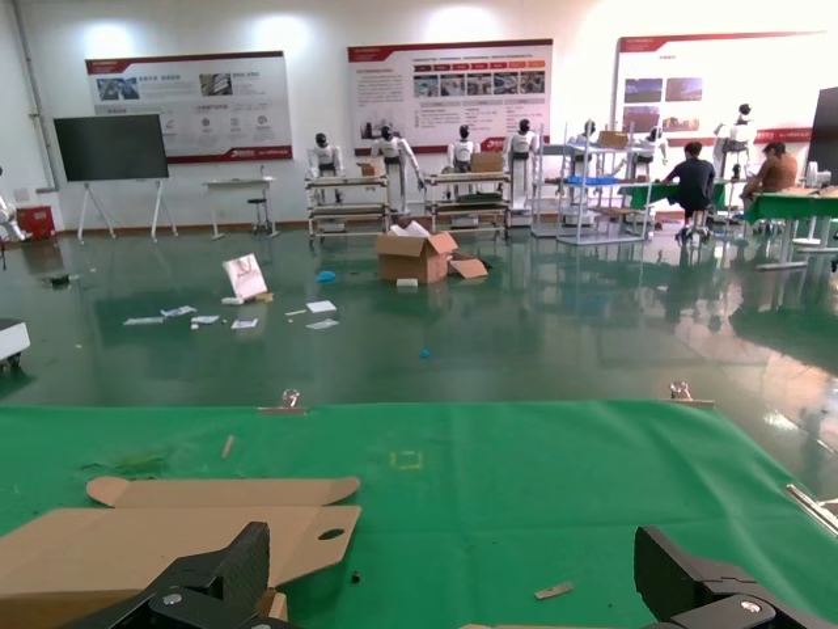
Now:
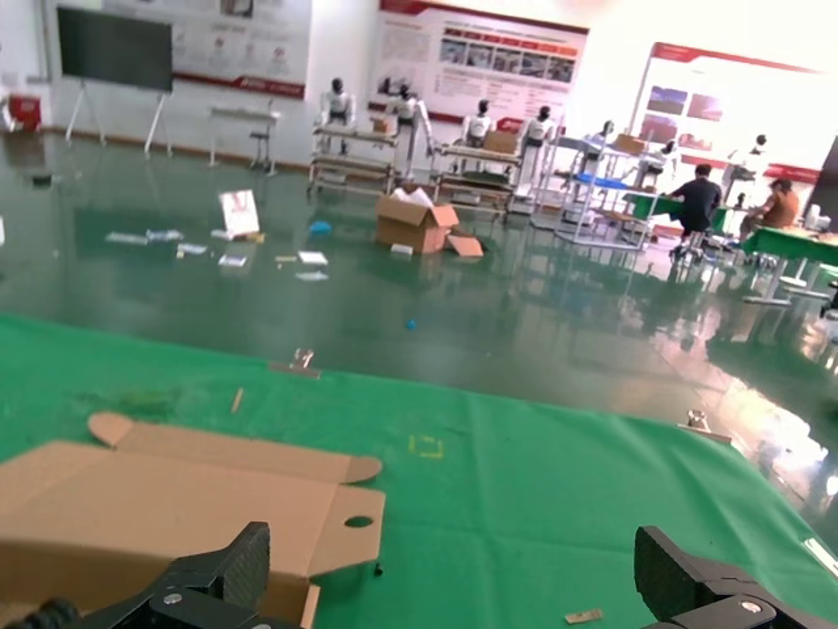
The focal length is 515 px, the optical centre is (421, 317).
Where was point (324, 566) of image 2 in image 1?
[289, 576]
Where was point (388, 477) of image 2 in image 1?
[368, 493]
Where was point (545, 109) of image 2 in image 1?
[524, 122]
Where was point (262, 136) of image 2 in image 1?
[259, 201]
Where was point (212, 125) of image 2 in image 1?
[211, 199]
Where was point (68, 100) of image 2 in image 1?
[76, 202]
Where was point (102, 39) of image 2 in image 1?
[99, 141]
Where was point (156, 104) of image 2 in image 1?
[156, 190]
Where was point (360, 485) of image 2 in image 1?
[339, 503]
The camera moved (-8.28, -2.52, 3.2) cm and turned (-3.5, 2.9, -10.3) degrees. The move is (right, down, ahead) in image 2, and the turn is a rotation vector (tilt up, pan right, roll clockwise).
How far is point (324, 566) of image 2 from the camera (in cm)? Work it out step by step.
Same point in image 1: (289, 576)
Lens distortion: small
Without the rotation = (289, 576) rotated by (3.5, -2.9, 10.3) degrees = (224, 512)
Disparity in x = 224 − 324 = -100 px
Pixels from centre = 224 − 421 = -197 px
Depth = (focal length × move right − pixels from centre × move ahead) ÷ disparity = (515 × (-8.28) − (-197) × 3.2) ÷ (-100) = (-4264.2 − (-630.4)) ÷ (-100) = -3633.8 ÷ (-100) = 36.3 cm
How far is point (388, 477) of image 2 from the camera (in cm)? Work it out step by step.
Same point in image 1: (368, 493)
Lens distortion: small
Without the rotation = (368, 493) rotated by (3.5, -2.9, 10.3) degrees = (315, 446)
Disparity in x = 315 − 388 = -73 px
Pixels from centre = 315 − 421 = -106 px
Depth = (focal length × move right − pixels from centre × move ahead) ÷ disparity = (515 × (-8.28) − (-106) × 3.2) ÷ (-73) = (-4264.2 − (-339.2)) ÷ (-73) = -3925 ÷ (-73) = 53.8 cm
